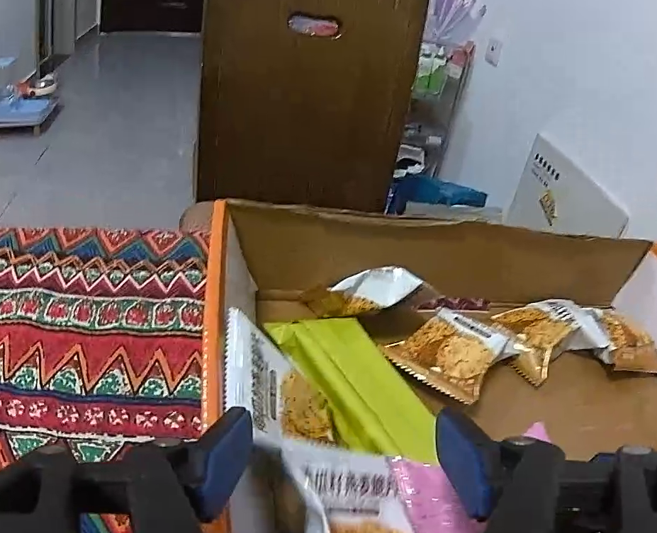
What's the camera depth reading for the oat crisp packet located at [350, 507]? Round it. -> Somewhere near 0.18 m.
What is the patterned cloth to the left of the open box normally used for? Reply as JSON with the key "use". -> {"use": "covering and decorating a surface such as a table"}
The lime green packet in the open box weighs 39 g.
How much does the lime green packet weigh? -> 39 g
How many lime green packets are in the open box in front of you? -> One
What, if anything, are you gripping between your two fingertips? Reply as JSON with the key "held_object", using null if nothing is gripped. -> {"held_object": null}
